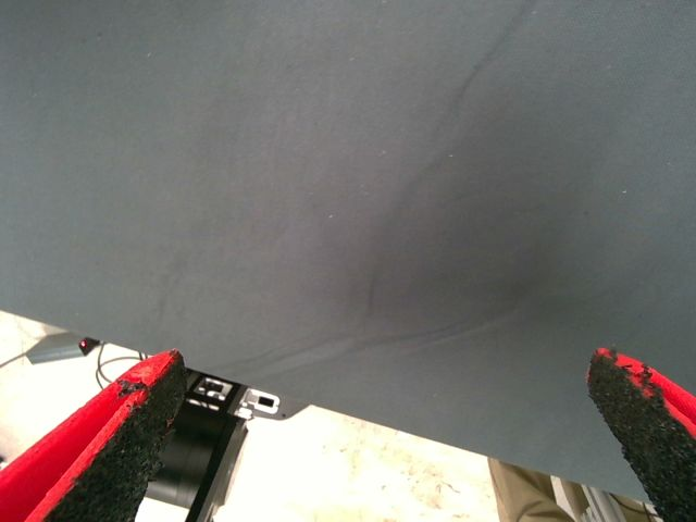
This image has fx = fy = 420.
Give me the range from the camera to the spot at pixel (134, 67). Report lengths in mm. 201 millimetres or so.
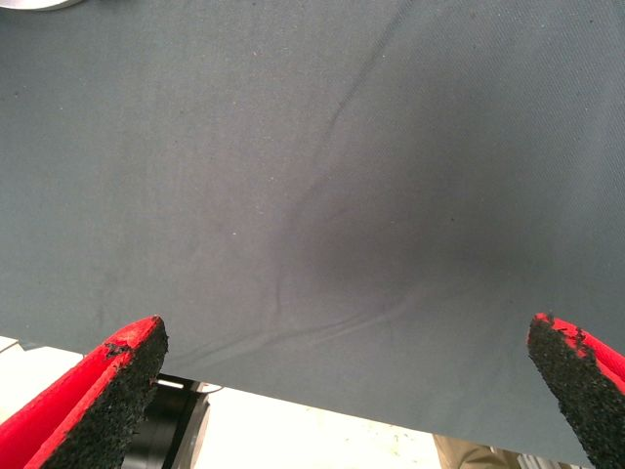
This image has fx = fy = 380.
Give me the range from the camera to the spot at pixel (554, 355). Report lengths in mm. 85 millimetres or so.
